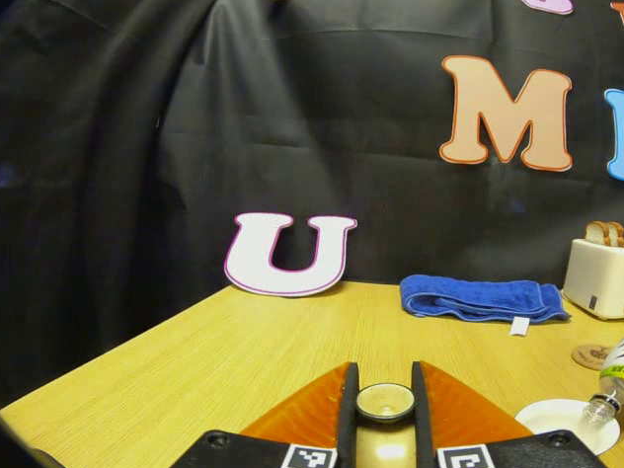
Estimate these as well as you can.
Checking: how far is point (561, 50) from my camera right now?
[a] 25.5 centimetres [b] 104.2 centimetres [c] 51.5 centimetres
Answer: c
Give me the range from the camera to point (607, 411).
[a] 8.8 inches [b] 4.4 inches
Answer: b
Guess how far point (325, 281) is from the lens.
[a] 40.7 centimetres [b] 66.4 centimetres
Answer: b
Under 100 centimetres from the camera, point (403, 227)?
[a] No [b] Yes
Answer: b
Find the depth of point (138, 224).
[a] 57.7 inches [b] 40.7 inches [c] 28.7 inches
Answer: c
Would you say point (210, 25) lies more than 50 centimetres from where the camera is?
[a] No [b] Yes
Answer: b
